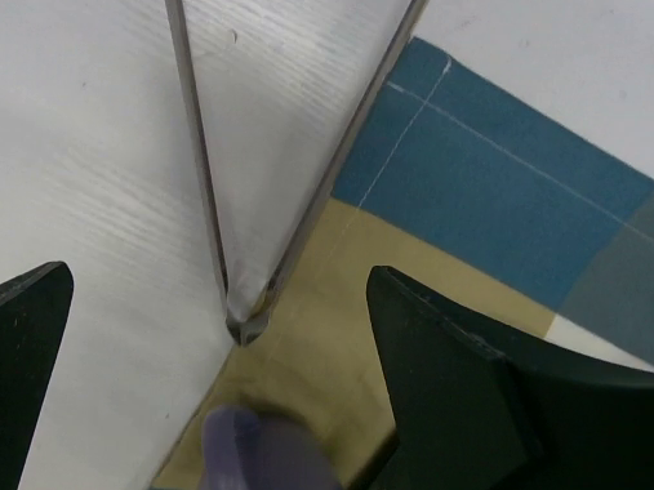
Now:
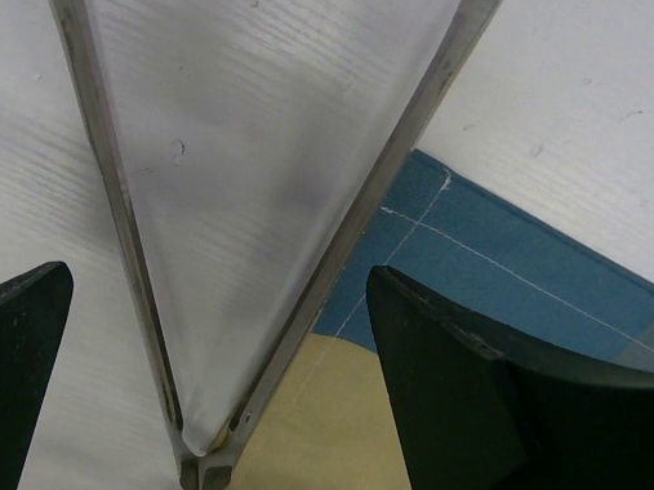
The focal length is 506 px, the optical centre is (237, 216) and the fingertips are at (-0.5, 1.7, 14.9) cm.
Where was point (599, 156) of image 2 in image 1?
[580, 50]
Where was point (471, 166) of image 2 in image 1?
[469, 55]
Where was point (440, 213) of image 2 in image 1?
[444, 94]
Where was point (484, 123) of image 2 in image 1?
[479, 19]
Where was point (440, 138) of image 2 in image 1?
[439, 31]
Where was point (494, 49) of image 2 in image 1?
out of view
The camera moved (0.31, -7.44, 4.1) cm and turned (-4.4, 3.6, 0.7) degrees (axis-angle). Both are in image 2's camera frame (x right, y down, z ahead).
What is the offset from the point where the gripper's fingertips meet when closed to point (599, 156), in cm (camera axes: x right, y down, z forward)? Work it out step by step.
In image 1: (580, 50)
Lens distortion: small
With the camera's turn undone = (580, 50) rotated by (4.4, -3.6, -0.7) degrees = (542, 9)
Disparity in y = 9 - 156 = -147 px
Pixels from centre = 9 - 216 = -207 px
Depth = (focal length × move down - pixels from centre × move ahead) / disparity = (506 × (-7.44) - (-207) × 4.1) / (-147) = (-3764.64 - (-848.7)) / (-147) = -2915.94 / (-147) = 19.8 cm
Right of the camera ≈ 14.4 cm
Down from the camera ≈ -2.4 cm
Offset = (right, down, depth) - fingertips = (14.4, -2.4, 19.8) - (-0.5, 1.7, 14.9) = (14.9, -4.1, 4.9) cm
If I closed now, would that point be between the fingertips? no
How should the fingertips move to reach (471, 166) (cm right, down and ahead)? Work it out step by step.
In image 1: (469, 55)
Lens distortion: small
With the camera's turn undone = (469, 55) rotated by (4.4, -3.6, -0.7) degrees = (435, 13)
Disparity in y = 13 - 166 = -153 px
Pixels from centre = 13 - 216 = -203 px
Depth = (focal length × move down - pixels from centre × move ahead) / disparity = (506 × (-7.44) - (-203) × 4.1) / (-153) = (-3764.64 - (-832.3)) / (-153) = -2932.34 / (-153) = 19.2 cm
Right of the camera = (x - centre x) × depth / focal length = (471 - 237) × 19.2 / 506 = 8.9 cm
Down from the camera = (y - centre y) × depth / focal length = (166 - 216) × 19.2 / 506 = -1.9 cm
Offset = (right, down, depth) - fingertips = (8.9, -1.9, 19.2) - (-0.5, 1.7, 14.9) = (9.4, -3.6, 4.3) cm
If I closed now, would that point be between the fingertips? no
